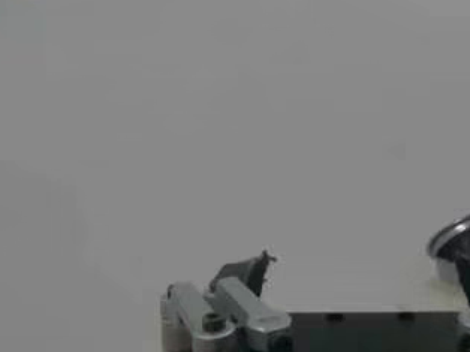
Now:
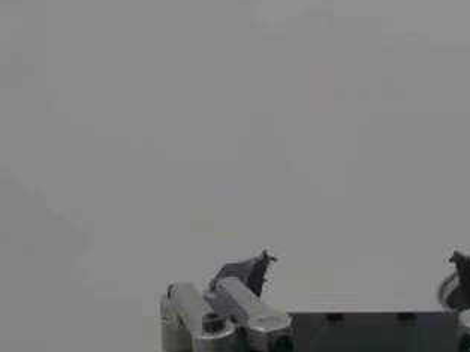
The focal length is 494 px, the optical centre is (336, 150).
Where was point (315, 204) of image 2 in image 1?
[305, 169]
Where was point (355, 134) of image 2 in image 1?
[344, 98]
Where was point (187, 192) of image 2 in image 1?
[177, 161]
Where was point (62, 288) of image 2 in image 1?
[54, 260]
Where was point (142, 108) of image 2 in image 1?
[128, 77]
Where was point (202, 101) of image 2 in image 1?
[188, 68]
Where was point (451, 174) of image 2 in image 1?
[441, 136]
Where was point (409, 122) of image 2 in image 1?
[398, 84]
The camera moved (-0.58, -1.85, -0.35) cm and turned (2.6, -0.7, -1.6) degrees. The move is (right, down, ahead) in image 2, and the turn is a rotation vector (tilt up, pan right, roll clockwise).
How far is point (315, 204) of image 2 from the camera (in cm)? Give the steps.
Same point in image 1: (305, 169)
Lens distortion: small
With the camera's turn undone = (305, 169) rotated by (-2.6, 0.7, 1.6) degrees = (310, 191)
Parallax in y = 191 - 204 = -13 px
Pixels from centre = 191 - 150 = 41 px
Depth = (focal length × move down - pixels from centre × move ahead) / parallax = (494 × (-1.85) - 41 × (-0.35)) / (-13) = (-913.9 - (-14.35)) / (-13) = -899.55 / (-13) = 69.2 cm
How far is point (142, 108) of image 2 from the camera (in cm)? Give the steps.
Same point in image 1: (128, 77)
Lens distortion: small
With the camera's turn undone = (128, 77) rotated by (-2.6, 0.7, 1.6) degrees = (138, 94)
Parallax in y = 94 - 108 = -14 px
Pixels from centre = 94 - 150 = -56 px
Depth = (focal length × move down - pixels from centre × move ahead) / parallax = (494 × (-1.85) - (-56) × (-0.35)) / (-14) = (-913.9 - 19.6) / (-14) = -933.5 / (-14) = 66.7 cm
